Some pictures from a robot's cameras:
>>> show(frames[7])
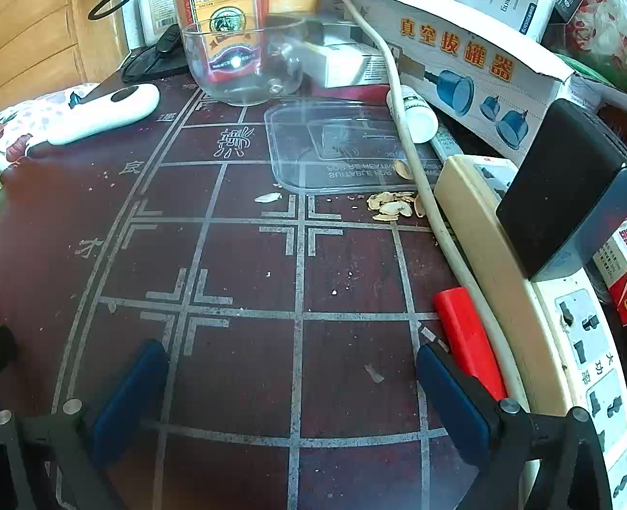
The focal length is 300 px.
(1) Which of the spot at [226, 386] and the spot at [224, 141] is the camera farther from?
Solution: the spot at [224, 141]
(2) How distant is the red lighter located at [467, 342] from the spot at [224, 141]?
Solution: 21.4 cm
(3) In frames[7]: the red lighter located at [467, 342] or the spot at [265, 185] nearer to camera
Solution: the red lighter located at [467, 342]
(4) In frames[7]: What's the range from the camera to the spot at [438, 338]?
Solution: 12.8 cm
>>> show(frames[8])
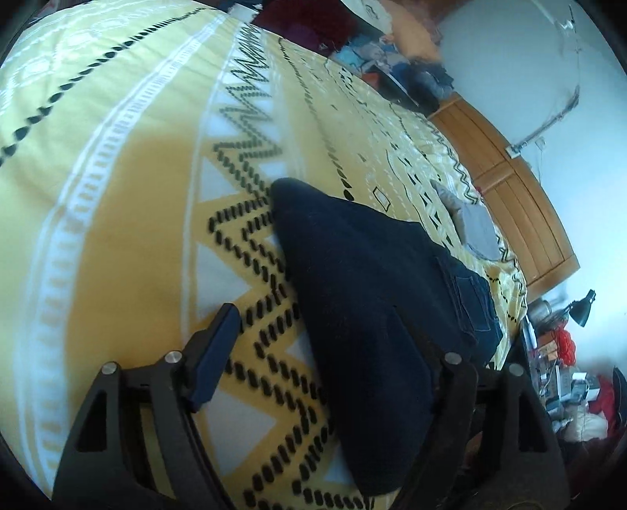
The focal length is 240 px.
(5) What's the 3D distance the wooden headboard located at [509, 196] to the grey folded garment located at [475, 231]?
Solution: 61.3 cm
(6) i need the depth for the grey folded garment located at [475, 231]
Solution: 77.5 cm
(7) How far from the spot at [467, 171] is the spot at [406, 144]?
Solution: 37.8 cm
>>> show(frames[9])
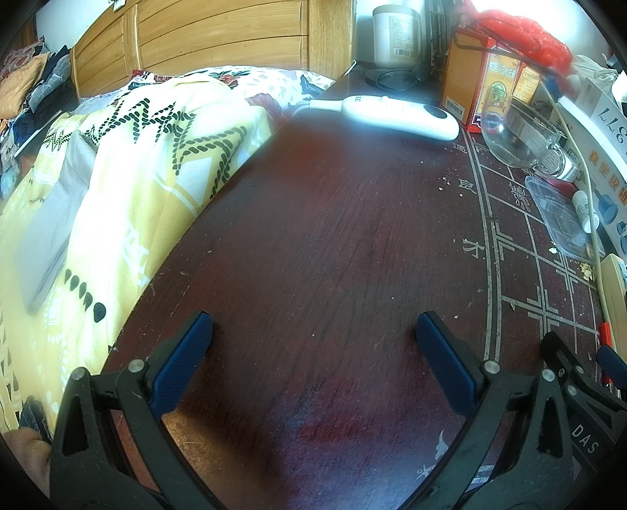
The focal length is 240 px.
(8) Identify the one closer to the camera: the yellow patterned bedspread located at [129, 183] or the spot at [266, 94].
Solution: the yellow patterned bedspread located at [129, 183]
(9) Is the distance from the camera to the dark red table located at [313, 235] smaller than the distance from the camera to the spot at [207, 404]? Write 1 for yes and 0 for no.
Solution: 0
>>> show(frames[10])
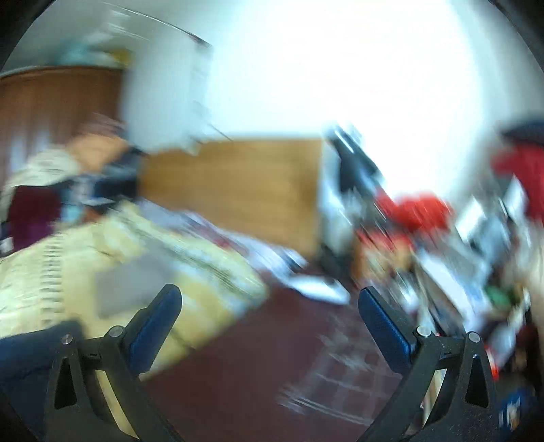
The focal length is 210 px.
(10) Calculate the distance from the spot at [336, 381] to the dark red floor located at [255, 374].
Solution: 13.0 cm
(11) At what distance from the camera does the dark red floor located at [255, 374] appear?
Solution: 26.9 cm
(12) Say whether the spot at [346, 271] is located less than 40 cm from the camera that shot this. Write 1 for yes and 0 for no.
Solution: 0
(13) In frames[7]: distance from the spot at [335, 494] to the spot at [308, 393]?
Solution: 4.5 cm
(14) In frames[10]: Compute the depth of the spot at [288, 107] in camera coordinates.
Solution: 89.0 cm
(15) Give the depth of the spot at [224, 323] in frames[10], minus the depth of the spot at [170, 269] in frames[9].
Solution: 24.3 cm
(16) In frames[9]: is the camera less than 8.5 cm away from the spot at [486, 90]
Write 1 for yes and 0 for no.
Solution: 0
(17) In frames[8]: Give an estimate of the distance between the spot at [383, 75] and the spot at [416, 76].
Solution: 23.7 cm
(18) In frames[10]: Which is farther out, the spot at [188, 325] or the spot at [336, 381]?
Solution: the spot at [188, 325]
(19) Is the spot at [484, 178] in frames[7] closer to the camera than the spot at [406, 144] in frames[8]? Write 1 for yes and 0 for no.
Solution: 1
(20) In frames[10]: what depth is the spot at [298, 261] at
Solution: 70.8 cm
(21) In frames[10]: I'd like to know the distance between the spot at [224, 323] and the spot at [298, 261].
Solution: 37.9 cm
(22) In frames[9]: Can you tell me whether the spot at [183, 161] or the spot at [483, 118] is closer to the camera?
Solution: the spot at [183, 161]
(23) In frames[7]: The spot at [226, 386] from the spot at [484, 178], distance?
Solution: 16.9 cm
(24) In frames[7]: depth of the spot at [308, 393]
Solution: 11.1 cm
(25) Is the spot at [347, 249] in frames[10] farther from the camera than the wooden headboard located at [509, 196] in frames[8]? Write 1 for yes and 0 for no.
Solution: 0
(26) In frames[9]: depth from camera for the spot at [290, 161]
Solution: 20.8 cm
